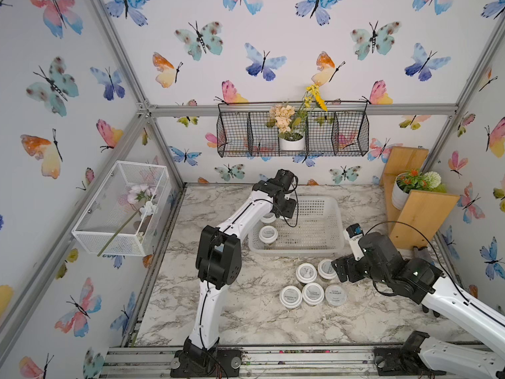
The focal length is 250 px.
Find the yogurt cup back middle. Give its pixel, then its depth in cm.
(305, 272), 87.1 cm
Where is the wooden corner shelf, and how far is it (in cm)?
(422, 216), 85.8 cm
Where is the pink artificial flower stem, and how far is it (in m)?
(141, 198), 0.766 m
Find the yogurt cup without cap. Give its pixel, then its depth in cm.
(335, 295), 83.8 cm
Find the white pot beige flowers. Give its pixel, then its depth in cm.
(290, 121), 84.1 cm
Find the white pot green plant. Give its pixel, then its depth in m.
(404, 182), 0.943 m
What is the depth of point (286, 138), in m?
0.93
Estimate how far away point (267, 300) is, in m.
0.88
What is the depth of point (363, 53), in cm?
83.1
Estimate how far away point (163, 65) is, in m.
0.85
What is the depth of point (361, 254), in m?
0.68
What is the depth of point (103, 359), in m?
0.76
